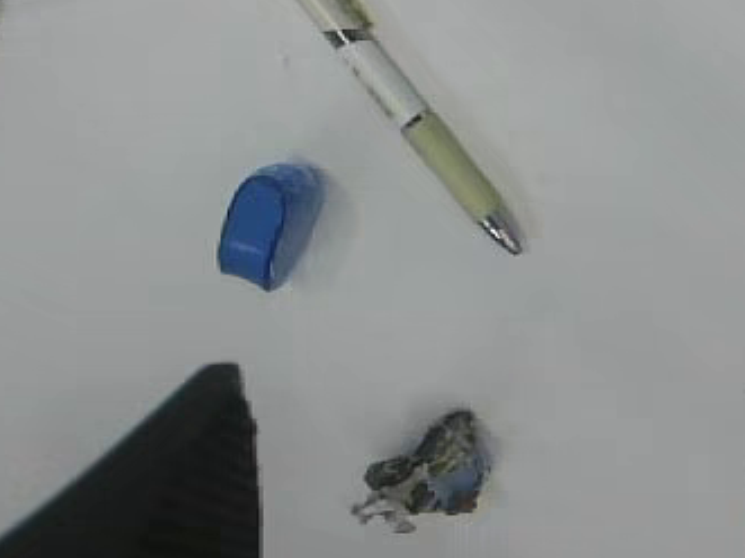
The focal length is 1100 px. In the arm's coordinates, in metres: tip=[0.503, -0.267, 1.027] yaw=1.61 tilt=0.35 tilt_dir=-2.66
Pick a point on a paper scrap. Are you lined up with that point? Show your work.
Paper scrap: pixel (426, 473)
Going straight down, the gripper lands at: (601, 157)
Offset right in the picture: about -0.052 m
Offset up in the picture: about -0.096 m
Picture right, in the arm's axes = (cos(yaw), sin(yaw)) = (cos(1.61), sin(1.61)) = (-0.039, 0.999)
Picture up, in the arm's axes = (-sin(yaw), cos(yaw)) = (-0.999, -0.039)
Move = offset right * picture right + offset up * picture up = -0.052 * (-0.039, 0.999) + (-0.096) * (-0.999, -0.039) = (0.098, -0.048) m
Goal = tip + move = (0.503, -0.267) + (0.098, -0.048) = (0.601, -0.315) m
Length of the move = sqrt(0.098^2 + (-0.048)^2) = 0.109 m
Lined up (within 0.02 m)? 0.109 >= 0.02, so no
